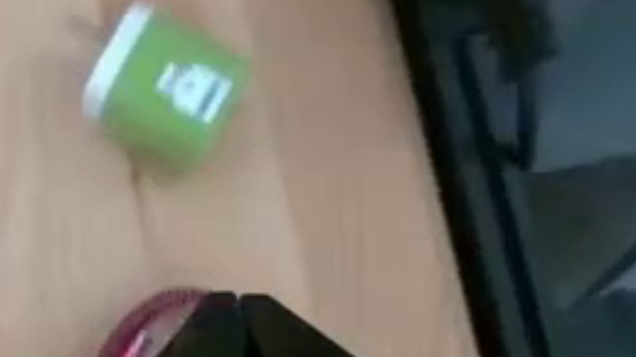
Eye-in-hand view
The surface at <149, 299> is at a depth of 23.6 cm.
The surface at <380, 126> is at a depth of 27.5 cm.
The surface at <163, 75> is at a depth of 22.1 cm.
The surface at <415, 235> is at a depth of 27.0 cm.
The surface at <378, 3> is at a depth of 28.4 cm.
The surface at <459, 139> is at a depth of 27.7 cm.
